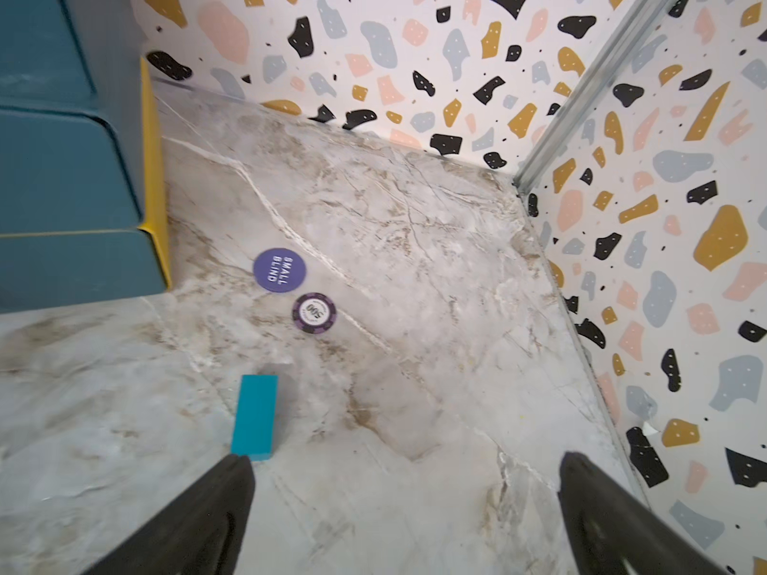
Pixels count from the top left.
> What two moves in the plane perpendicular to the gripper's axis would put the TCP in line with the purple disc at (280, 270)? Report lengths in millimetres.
125 millimetres left and 39 millimetres down
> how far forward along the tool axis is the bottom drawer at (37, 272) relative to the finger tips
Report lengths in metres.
roughly 0.118 metres
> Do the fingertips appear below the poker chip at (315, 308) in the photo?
yes
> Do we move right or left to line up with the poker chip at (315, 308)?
left
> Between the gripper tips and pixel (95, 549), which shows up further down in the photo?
pixel (95, 549)
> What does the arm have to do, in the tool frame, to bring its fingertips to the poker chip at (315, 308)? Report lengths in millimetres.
88 millimetres left, 66 millimetres down and 200 millimetres forward
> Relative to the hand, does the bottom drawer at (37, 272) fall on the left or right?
left
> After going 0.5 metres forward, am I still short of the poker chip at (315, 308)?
no
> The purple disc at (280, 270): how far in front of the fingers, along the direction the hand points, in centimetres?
roughly 22.2 centimetres
